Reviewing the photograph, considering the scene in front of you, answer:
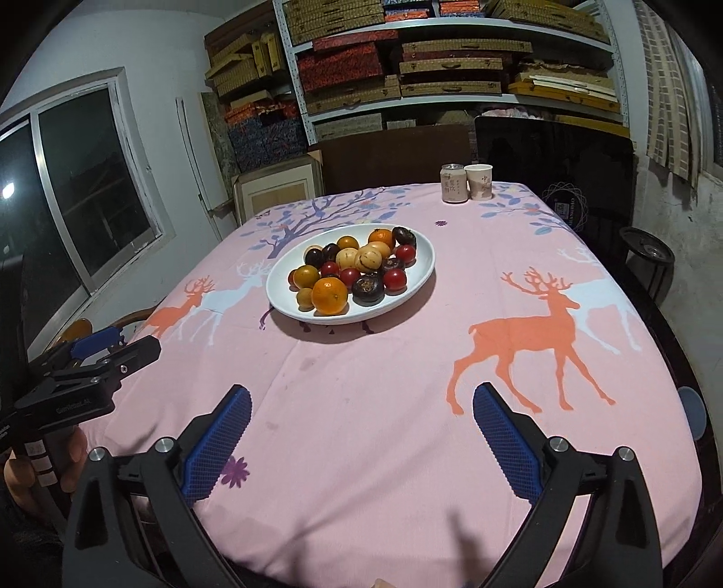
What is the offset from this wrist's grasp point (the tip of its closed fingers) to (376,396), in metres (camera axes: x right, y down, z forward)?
(0.011, 0.050, 0.134)

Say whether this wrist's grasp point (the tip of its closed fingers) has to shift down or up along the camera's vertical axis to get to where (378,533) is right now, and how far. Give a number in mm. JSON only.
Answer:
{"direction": "down", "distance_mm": 131}

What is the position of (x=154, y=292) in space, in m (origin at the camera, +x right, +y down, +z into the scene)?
(-1.122, -0.085, 1.187)

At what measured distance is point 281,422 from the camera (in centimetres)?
25.4

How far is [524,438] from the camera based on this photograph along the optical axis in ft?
0.224

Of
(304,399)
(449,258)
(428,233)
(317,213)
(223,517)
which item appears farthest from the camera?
(317,213)

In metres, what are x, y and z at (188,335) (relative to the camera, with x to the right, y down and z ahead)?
(-0.291, 0.046, 0.394)

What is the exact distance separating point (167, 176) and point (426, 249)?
157.5cm

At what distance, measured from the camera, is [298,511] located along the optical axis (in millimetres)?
178

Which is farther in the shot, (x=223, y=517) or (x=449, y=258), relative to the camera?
(x=449, y=258)

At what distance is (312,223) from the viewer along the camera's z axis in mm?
663

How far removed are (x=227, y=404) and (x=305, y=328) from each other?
10.88 inches

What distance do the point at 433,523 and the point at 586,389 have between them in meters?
0.191

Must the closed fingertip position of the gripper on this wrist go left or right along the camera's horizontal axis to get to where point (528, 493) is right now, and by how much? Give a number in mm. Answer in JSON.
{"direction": "right", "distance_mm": 45}

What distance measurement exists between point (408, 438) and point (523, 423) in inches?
6.45

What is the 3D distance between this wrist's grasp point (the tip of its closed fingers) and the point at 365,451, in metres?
0.124

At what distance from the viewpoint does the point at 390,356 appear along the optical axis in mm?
300

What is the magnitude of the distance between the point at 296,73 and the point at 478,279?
5.111 feet

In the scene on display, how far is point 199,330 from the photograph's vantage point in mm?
401

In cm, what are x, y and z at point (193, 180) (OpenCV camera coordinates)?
(-104.2, -78.2, 134.3)

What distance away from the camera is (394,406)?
0.250 m

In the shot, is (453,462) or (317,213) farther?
(317,213)

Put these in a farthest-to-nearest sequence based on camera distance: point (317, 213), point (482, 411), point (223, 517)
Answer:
point (317, 213) > point (223, 517) > point (482, 411)

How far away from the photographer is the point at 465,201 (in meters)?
0.622

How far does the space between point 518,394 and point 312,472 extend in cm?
20.0

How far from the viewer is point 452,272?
0.399m

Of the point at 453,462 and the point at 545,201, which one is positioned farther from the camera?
the point at 545,201
